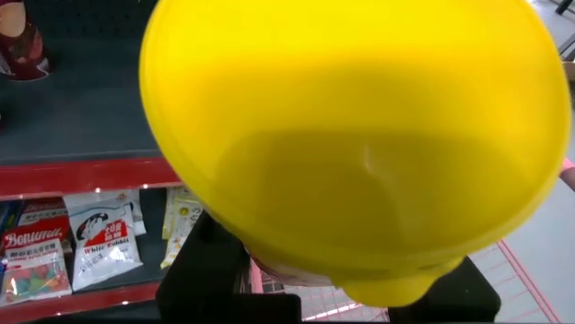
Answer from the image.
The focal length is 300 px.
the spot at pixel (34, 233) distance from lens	64.5 cm
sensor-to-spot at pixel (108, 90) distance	43.5 cm
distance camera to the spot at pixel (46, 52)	42.4 cm
